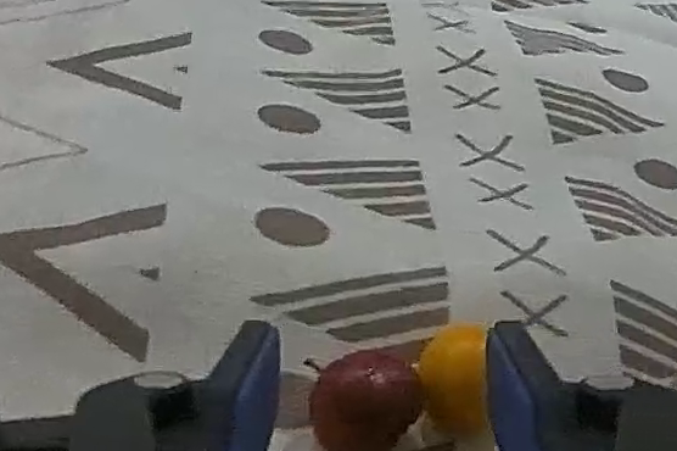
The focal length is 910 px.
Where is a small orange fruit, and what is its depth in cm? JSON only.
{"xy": [454, 356], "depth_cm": 19.2}
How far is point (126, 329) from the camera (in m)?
0.191
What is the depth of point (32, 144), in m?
0.227
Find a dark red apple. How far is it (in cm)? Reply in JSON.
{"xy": [367, 400], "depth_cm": 17.6}
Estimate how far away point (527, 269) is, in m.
0.236
